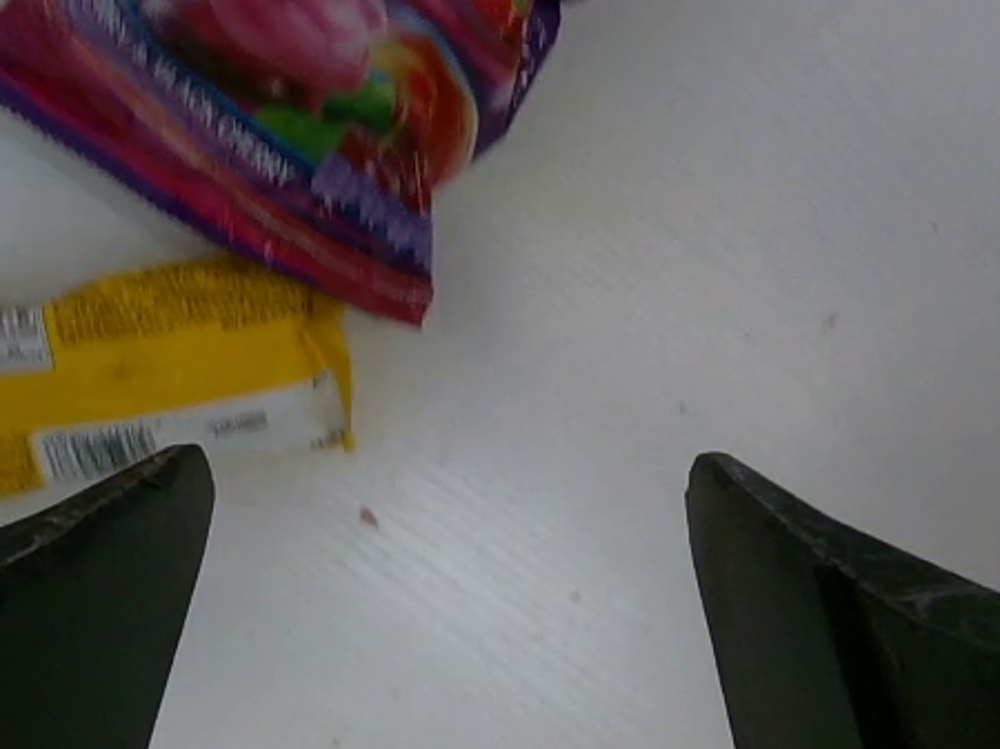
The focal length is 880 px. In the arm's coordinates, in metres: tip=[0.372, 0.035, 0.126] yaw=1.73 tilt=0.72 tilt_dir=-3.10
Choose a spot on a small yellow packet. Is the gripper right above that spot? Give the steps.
Small yellow packet: pixel (116, 398)
Where the gripper would land: (425, 367)
Error right in the image ≈ -0.082 m
Error up in the image ≈ -0.003 m
Image right, in the arm's axes = (cos(yaw), sin(yaw)) = (cos(1.73), sin(1.73)) = (-0.159, 0.987)
Image up, in the arm's axes = (-sin(yaw), cos(yaw)) = (-0.987, -0.159)
Move = error right × image right + error up × image up = -0.082 × (-0.159, 0.987) + (-0.003) × (-0.987, -0.159) = (0.016, -0.080) m
Target = tip + move = (0.372, 0.035) + (0.016, -0.080) = (0.388, -0.045) m
Distance to move = √(0.016² + (-0.080)²) = 0.082 m
Lined up (within 0.02 m)? 0.082 ≥ 0.02, so no
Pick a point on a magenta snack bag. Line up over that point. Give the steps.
Magenta snack bag: pixel (316, 56)
Where the gripper would land: (425, 367)
Error right in the image ≈ -0.025 m
Error up in the image ≈ 0.079 m
Image right, in the arm's axes = (cos(yaw), sin(yaw)) = (cos(1.73), sin(1.73)) = (-0.159, 0.987)
Image up, in the arm's axes = (-sin(yaw), cos(yaw)) = (-0.987, -0.159)
Move = error right × image right + error up × image up = -0.025 × (-0.159, 0.987) + 0.079 × (-0.987, -0.159) = (-0.074, -0.037) m
Target = tip + move = (0.372, 0.035) + (-0.074, -0.037) = (0.298, -0.002) m
Distance to move = √((-0.074)² + (-0.037)²) = 0.083 m
Lined up before moving (within 0.02 m)? 0.083 ≥ 0.02, so no
